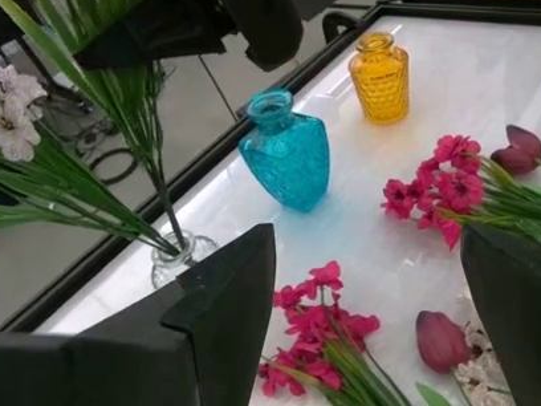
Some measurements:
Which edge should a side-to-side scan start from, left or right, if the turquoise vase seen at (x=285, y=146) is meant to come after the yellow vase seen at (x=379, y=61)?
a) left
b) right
b) right
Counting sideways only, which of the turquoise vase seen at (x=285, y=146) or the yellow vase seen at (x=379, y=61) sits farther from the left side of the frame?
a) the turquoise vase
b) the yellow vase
b) the yellow vase
